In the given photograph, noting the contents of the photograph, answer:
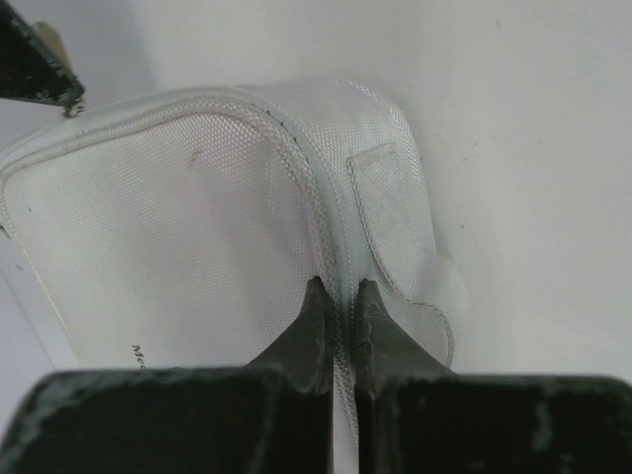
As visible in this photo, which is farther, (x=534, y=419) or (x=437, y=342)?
(x=437, y=342)

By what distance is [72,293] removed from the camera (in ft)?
0.765

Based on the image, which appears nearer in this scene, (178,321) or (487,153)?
(487,153)

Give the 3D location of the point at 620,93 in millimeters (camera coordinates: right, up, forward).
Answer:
(111, 52, 144)

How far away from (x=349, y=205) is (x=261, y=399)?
0.107 m

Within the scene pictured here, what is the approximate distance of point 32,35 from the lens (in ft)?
0.554

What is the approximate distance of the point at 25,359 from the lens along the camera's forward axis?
1.849 ft

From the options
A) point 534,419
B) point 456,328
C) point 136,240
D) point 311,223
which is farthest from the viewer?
point 456,328

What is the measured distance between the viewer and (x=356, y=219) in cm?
14.2

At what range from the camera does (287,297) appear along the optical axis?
0.159 meters

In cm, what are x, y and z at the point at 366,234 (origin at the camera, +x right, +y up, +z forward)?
(1.8, 0.1, 14.7)

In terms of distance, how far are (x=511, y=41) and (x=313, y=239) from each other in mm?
110

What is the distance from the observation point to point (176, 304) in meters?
0.197

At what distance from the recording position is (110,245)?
0.201 meters

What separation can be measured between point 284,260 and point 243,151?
1.54 inches

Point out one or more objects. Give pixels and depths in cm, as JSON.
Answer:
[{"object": "kit", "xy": [170, 217], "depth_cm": 17.4}, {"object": "white side strap", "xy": [388, 208], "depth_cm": 16.6}]

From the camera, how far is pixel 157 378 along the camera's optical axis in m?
0.035

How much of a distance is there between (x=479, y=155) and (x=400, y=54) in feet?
0.184
